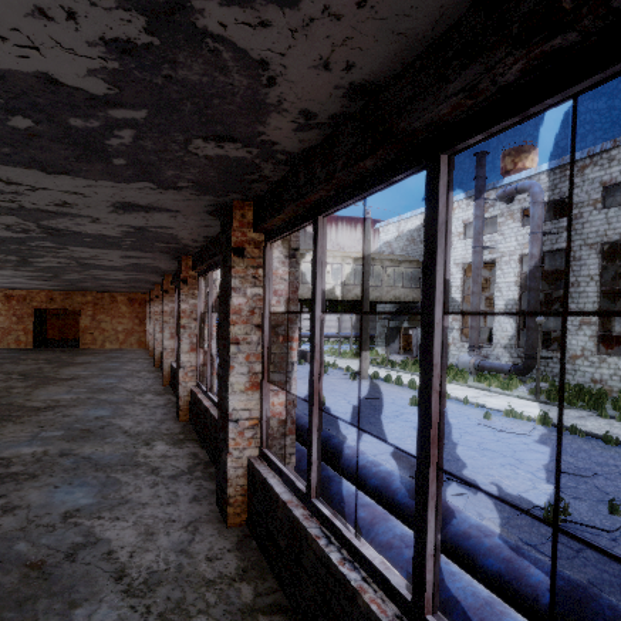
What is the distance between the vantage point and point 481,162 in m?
28.1

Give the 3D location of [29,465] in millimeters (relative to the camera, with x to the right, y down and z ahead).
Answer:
(-3821, 2107, 5674)

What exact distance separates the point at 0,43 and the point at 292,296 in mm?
3150

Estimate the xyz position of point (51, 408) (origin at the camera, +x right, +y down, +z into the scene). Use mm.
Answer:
(-5573, 2120, 9108)

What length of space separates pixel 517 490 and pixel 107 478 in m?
7.68

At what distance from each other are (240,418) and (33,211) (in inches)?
128

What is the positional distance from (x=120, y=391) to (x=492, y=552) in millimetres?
9855

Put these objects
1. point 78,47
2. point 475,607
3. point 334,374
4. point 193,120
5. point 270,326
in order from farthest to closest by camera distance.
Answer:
1. point 334,374
2. point 270,326
3. point 475,607
4. point 193,120
5. point 78,47

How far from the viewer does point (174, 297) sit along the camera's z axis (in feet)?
41.9

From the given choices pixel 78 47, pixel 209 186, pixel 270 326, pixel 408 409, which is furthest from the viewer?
pixel 408 409

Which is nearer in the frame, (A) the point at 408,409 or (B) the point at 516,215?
(A) the point at 408,409

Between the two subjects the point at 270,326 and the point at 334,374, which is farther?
the point at 334,374

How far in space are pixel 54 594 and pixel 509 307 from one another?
90.2 ft

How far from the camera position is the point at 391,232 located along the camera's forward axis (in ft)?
127

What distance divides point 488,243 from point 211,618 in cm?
2889

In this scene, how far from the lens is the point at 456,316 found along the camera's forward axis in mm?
31181

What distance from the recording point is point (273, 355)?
451cm

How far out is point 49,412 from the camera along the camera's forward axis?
8.71 metres

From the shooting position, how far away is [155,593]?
3.21 meters

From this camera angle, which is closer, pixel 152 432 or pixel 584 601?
pixel 584 601

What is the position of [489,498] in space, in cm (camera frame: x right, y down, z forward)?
(321, 346, 858)

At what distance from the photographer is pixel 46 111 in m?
2.41

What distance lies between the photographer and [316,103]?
2.41m
